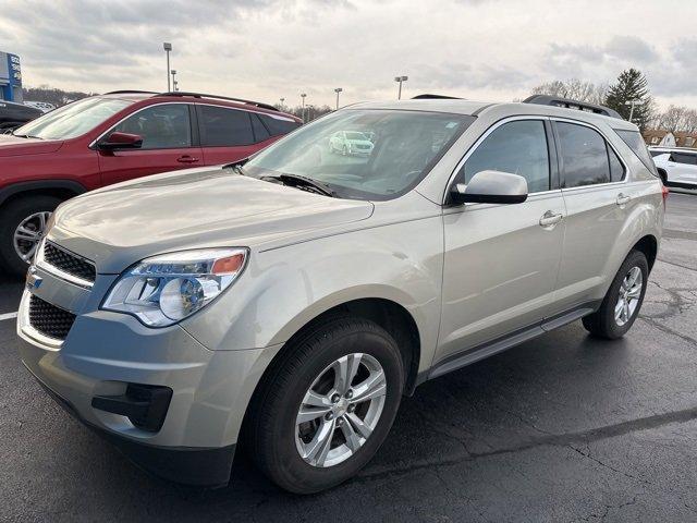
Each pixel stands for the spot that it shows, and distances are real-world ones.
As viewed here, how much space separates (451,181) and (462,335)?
82 cm

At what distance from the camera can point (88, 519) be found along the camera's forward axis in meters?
2.24

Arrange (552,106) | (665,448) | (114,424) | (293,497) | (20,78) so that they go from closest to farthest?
1. (114,424)
2. (293,497)
3. (665,448)
4. (552,106)
5. (20,78)

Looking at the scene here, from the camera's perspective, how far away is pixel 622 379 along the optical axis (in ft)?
12.9

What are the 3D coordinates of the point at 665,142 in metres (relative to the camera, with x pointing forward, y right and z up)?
(42.94, 24.59, 9.24)

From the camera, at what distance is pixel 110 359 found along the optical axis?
1.99 m

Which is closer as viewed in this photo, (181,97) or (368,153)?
(368,153)

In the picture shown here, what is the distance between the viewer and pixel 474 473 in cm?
272

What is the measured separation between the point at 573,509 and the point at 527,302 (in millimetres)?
1217

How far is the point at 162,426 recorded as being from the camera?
6.59ft

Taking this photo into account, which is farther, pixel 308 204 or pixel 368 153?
pixel 368 153

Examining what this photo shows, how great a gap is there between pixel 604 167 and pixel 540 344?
1.48 meters

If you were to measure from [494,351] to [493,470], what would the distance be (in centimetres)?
72

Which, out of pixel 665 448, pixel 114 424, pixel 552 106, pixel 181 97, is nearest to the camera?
pixel 114 424

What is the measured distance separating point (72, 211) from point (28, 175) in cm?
264

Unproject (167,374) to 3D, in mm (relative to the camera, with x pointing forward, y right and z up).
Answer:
(1958, -641, -398)

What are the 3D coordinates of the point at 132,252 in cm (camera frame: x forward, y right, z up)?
(211, -82, 4)

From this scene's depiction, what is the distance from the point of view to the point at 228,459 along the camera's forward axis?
2125 millimetres

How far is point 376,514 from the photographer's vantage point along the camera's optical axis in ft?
7.82

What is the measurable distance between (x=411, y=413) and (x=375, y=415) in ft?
2.29

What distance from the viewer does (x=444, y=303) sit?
2766 millimetres

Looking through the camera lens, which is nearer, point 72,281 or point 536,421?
point 72,281

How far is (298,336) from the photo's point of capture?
2242 mm
